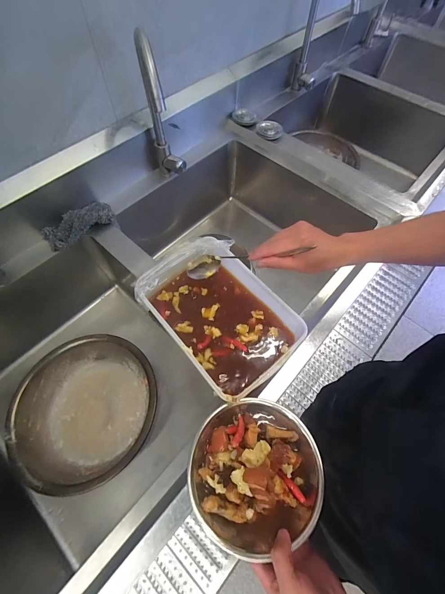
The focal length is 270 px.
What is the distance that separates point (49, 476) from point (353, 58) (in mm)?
1860

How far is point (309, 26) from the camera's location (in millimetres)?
923

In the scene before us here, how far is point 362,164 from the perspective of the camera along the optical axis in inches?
47.59

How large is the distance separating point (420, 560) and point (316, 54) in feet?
4.810

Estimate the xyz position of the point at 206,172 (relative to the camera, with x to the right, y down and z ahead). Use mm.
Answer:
(-55, -431, 944)

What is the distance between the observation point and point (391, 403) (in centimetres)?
30.5

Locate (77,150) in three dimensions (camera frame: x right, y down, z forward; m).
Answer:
(-0.331, -0.333, 0.622)

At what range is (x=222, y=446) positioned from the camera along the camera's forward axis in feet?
1.367

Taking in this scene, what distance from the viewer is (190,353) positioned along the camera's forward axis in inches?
17.98

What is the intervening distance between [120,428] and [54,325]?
389 millimetres

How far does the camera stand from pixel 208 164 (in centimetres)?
91.1

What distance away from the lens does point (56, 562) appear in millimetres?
555

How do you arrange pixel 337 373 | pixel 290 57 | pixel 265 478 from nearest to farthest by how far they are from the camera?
pixel 265 478, pixel 290 57, pixel 337 373

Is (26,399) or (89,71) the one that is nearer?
(89,71)

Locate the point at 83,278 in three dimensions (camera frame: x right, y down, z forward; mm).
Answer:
(-434, -58, 851)

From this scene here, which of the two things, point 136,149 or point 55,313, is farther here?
point 55,313

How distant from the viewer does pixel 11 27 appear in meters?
0.473

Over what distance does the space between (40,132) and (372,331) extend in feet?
5.148

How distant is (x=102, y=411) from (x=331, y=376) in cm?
106.2

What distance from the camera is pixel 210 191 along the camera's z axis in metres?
1.048

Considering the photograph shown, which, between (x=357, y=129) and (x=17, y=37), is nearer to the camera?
(x=17, y=37)

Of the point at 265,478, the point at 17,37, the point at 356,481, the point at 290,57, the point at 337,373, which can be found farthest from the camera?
the point at 337,373

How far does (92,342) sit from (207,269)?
389mm
